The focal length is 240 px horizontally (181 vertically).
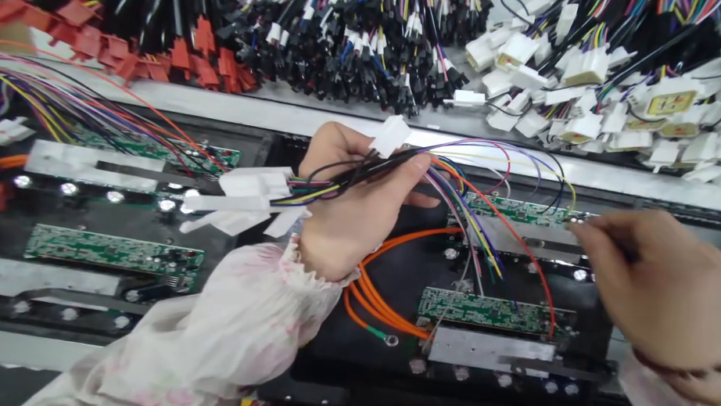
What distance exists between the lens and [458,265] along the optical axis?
0.225 meters

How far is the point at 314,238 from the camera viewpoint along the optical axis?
15.1 centimetres

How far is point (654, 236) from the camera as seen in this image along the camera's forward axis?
0.102 meters

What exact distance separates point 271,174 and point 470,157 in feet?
0.641

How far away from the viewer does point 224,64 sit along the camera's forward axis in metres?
0.293

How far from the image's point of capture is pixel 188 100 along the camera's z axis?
1.012 ft

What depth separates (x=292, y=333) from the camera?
14.5 cm

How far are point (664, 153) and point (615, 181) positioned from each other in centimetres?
4.7

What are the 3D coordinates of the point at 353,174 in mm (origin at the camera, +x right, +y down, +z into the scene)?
(-2, -20, 141)

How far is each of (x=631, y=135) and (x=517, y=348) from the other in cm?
28.1

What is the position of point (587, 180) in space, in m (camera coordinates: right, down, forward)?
(0.235, -0.033, 0.213)

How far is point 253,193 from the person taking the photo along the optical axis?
0.418 ft

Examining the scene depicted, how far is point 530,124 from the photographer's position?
0.239 metres

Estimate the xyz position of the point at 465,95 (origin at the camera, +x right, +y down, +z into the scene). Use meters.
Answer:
(0.104, -0.140, 0.236)

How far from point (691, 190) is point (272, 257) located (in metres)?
0.411

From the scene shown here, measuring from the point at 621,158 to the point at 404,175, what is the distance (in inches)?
11.76

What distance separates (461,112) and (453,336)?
31.5 cm

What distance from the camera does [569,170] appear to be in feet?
0.724
